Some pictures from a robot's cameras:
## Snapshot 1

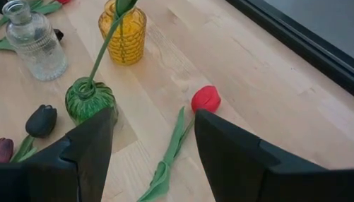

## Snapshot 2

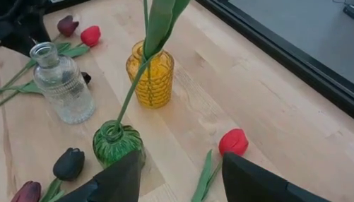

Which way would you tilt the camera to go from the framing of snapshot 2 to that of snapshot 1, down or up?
Down
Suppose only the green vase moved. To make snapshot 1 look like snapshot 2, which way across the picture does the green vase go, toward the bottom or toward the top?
Toward the bottom
